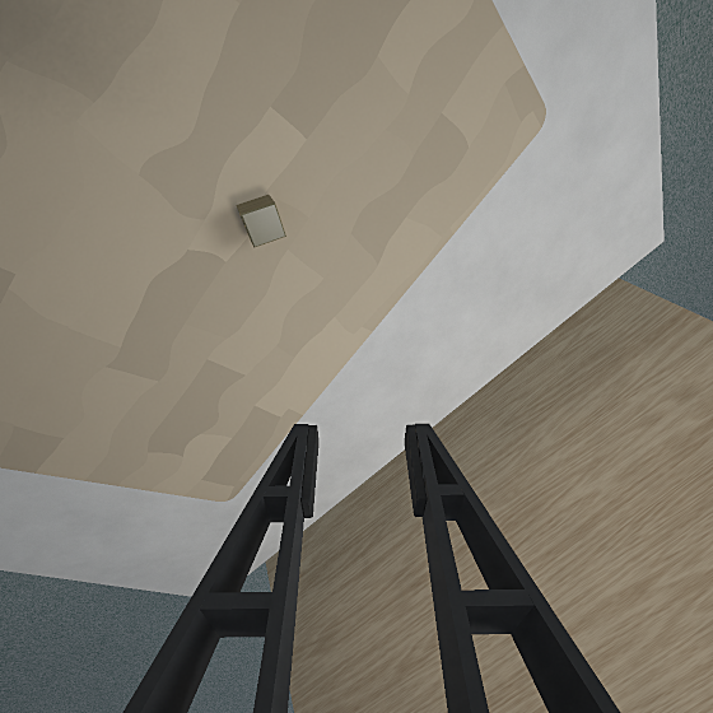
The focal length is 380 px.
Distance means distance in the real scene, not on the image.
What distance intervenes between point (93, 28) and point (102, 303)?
16.9 cm

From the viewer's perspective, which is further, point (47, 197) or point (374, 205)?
point (374, 205)

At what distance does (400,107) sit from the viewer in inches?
11.41

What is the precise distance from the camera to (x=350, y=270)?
1.156ft

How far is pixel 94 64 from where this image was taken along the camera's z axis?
21.8cm

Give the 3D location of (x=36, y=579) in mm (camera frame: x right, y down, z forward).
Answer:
(-1152, 804, 1378)

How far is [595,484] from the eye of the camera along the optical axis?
518 mm

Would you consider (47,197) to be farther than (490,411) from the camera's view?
No

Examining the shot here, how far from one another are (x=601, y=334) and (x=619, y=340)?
0.092 ft

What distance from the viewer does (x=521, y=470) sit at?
579 millimetres

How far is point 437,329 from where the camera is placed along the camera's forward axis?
435 millimetres

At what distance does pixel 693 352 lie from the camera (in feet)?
1.760

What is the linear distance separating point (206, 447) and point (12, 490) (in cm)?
16.9

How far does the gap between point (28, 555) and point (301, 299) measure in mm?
397

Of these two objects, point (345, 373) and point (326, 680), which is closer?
point (345, 373)

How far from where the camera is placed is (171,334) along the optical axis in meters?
0.324

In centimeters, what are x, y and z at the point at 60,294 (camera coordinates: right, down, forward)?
(-21.4, -4.5, 27.7)
